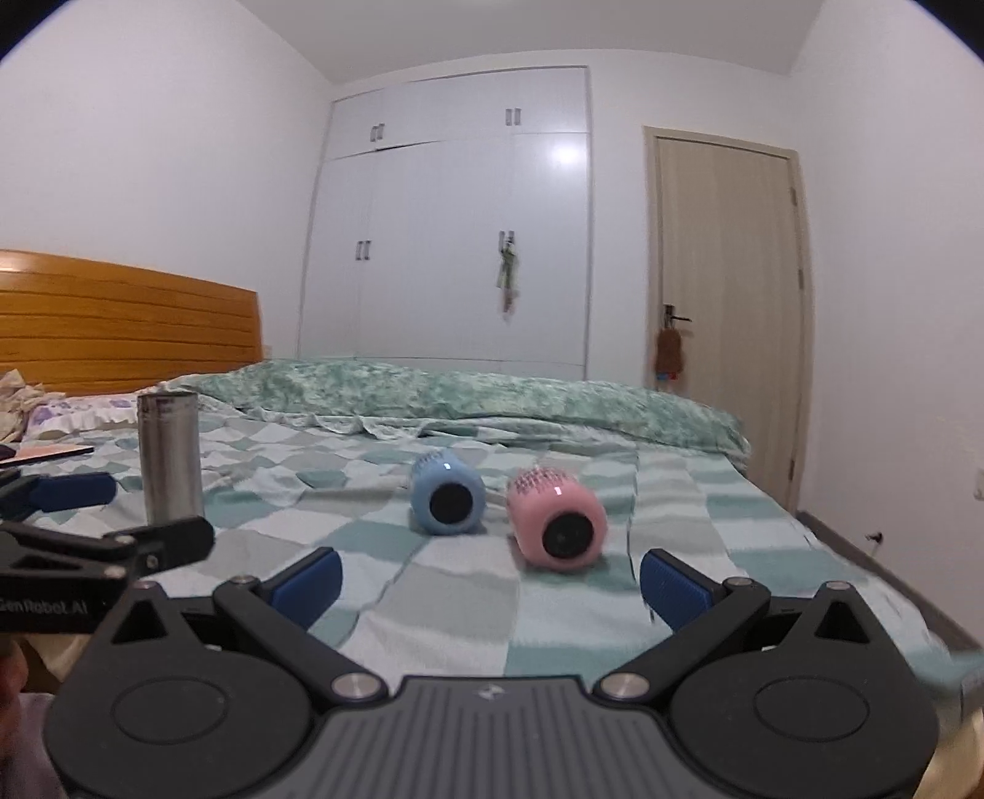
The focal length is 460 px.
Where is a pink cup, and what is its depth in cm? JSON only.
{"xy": [558, 520], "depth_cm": 36.4}
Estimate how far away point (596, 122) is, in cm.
198.8
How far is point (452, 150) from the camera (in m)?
2.187
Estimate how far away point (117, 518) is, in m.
0.357
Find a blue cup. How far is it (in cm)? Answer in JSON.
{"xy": [446, 487], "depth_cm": 45.1}
